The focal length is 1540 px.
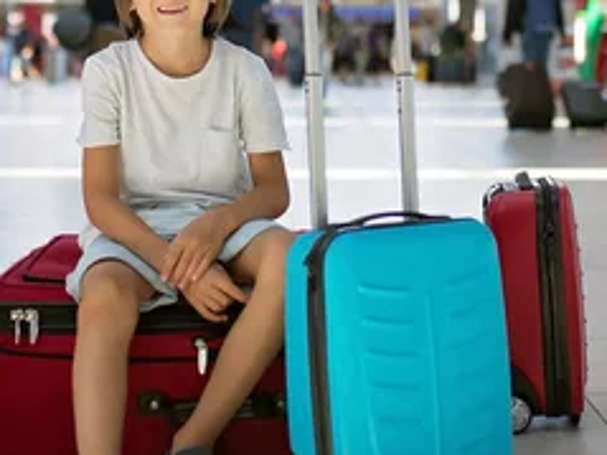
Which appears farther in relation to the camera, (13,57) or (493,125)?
(13,57)

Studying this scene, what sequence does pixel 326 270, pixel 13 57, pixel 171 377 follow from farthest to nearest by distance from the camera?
pixel 13 57, pixel 171 377, pixel 326 270

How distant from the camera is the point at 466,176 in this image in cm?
928

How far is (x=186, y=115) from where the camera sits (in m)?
2.99

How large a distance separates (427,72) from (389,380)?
3677cm

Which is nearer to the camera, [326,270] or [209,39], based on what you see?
[326,270]

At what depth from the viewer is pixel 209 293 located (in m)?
2.74

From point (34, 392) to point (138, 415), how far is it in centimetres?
20

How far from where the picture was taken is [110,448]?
2.59 m

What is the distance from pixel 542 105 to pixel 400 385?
12597mm

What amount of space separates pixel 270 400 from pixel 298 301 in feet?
1.40

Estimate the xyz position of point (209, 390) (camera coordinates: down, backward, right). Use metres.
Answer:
(0.28, -2.77, -0.16)

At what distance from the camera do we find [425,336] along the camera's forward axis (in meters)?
2.41

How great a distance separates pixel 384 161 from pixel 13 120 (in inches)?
297

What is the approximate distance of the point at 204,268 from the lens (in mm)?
2733

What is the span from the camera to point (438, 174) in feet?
31.1

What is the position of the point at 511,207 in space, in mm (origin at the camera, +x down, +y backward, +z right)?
(-42, -3241, 439)

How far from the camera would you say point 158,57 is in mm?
2974

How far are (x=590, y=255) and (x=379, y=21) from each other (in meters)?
40.9

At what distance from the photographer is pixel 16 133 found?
1468 centimetres

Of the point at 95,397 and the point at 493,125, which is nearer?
the point at 95,397

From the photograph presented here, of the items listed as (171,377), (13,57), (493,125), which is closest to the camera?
(171,377)

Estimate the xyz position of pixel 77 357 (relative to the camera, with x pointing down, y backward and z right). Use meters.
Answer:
(0.22, -2.70, -0.38)
